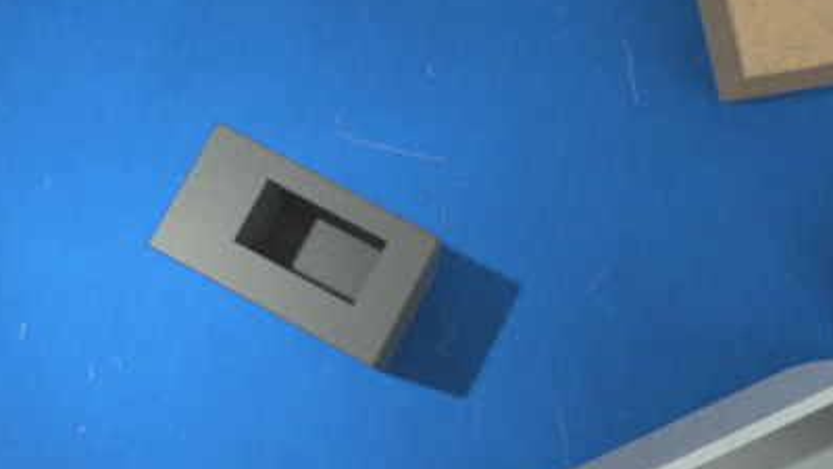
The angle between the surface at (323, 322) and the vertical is 90 deg.
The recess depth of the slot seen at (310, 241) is 3.9cm.
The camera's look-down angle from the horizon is 82 deg.
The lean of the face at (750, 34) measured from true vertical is 89 deg.
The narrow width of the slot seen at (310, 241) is 2.0cm.
